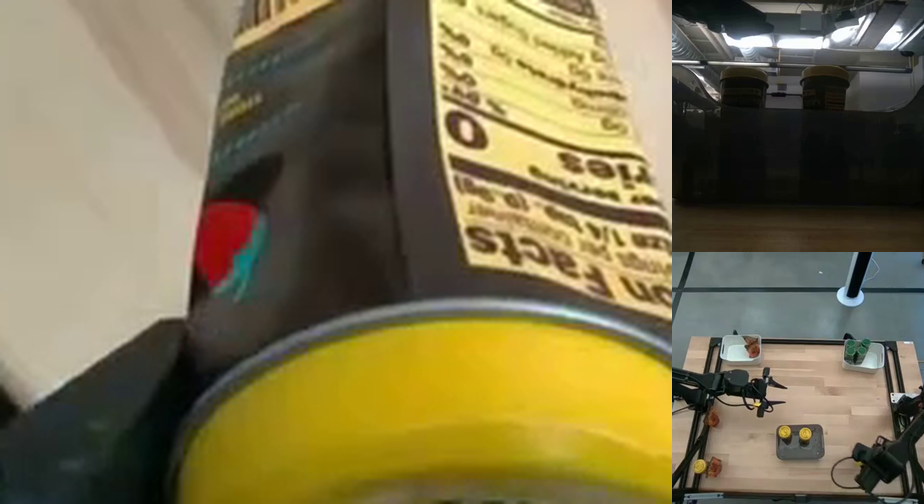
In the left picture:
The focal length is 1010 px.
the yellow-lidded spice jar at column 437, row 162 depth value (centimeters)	8.6
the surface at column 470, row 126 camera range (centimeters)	9.1
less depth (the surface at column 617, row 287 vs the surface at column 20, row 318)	surface at column 617, row 287
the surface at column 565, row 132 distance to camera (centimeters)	9.6
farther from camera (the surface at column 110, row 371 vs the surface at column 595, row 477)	surface at column 110, row 371
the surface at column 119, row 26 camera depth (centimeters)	20.7
